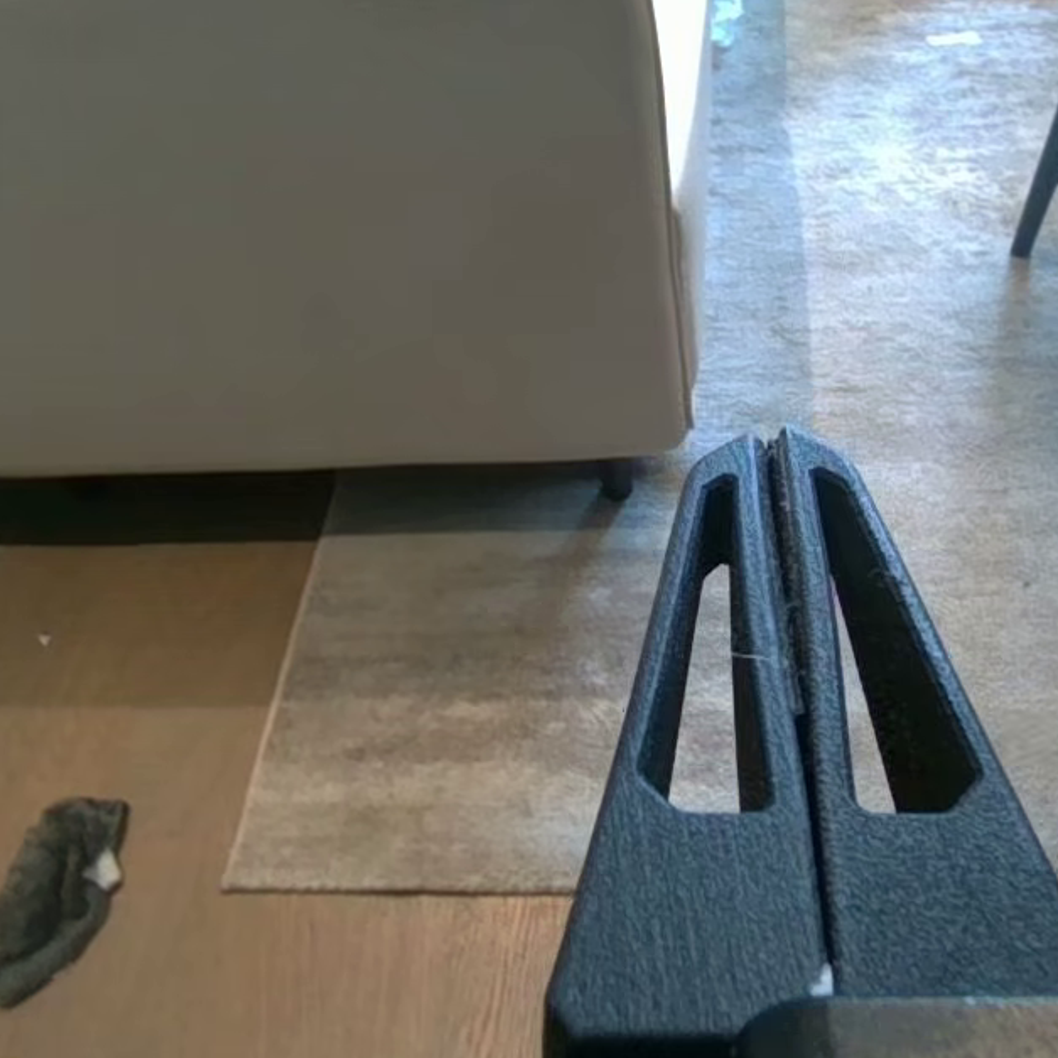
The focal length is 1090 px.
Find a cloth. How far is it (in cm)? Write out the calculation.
Pixel: (51, 898)
Endpoints: (4, 880), (103, 922)
Apparent size = √((103 - 4)² + (922 - 880)²) = 108 px
Physical size ≈ 10.4 cm
Distance = focal length · physical size / apparent size = 1090 · 10.4 / 108 = 105.0 cm
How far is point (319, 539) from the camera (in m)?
1.237
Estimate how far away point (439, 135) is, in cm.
80.1
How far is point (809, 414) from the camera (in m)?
1.275
